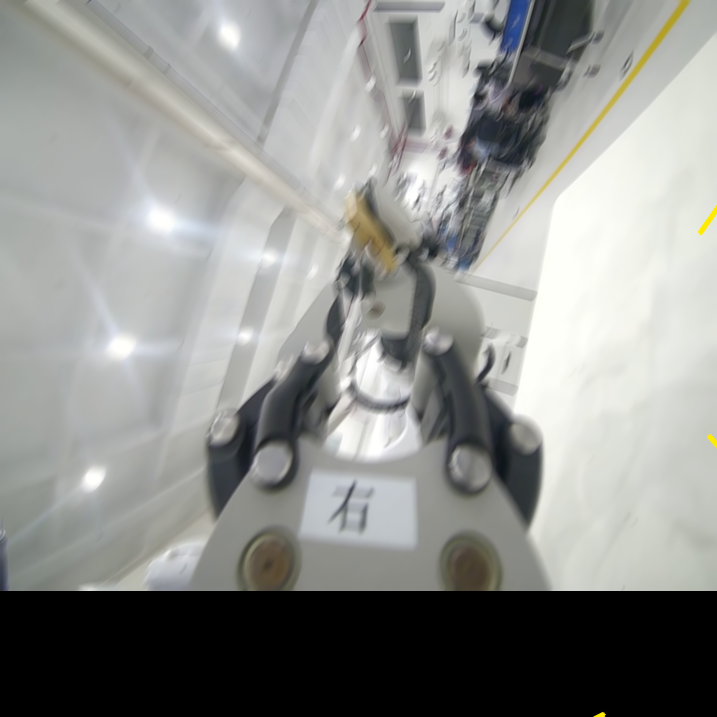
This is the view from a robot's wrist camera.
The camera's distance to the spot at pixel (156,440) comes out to 3.7 meters.
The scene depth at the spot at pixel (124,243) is 2.9 meters.
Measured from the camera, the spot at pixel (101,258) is 2.7 meters away.
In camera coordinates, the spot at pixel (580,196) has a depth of 0.5 meters.
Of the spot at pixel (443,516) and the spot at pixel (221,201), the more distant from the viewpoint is the spot at pixel (221,201).
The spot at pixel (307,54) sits 4.2 meters from the camera.
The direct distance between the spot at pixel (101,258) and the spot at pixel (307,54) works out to 4.3 meters.
